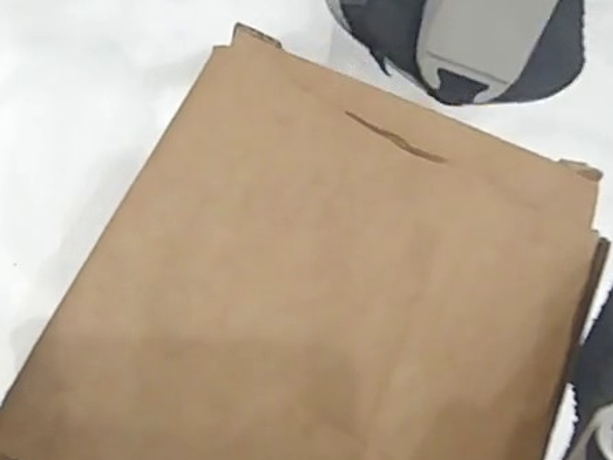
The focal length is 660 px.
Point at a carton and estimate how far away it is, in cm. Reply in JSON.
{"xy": [322, 370], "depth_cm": 10.3}
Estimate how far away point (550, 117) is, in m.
0.233
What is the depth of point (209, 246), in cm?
10.8
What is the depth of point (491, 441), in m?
0.103
